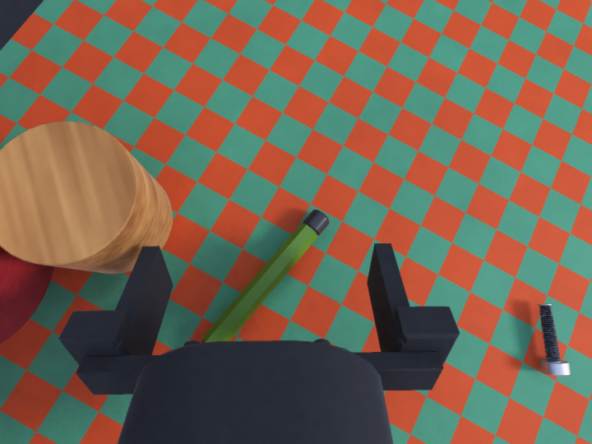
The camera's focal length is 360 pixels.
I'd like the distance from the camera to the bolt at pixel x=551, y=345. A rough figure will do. 169 mm
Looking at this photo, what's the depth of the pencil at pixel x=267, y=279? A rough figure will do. 162 mm
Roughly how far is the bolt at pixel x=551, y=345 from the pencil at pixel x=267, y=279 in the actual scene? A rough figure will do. 135 mm
